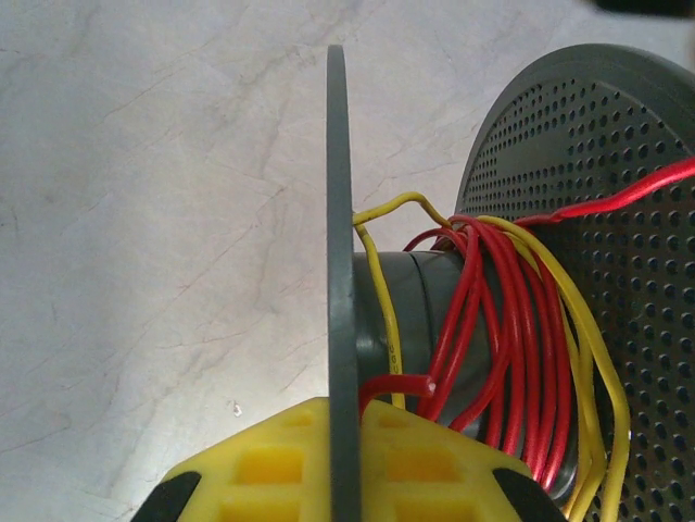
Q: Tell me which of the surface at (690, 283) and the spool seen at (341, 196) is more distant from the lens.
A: The surface at (690, 283)
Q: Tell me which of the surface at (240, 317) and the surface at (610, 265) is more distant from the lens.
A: The surface at (240, 317)
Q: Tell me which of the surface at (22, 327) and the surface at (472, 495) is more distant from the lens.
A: The surface at (22, 327)
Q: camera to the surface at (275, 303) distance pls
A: 30.9 centimeters
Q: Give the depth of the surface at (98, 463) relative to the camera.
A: 27.2 centimeters
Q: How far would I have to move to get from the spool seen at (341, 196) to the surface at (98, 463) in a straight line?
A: 29.6 centimeters
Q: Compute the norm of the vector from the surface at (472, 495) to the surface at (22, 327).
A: 30.2 centimeters
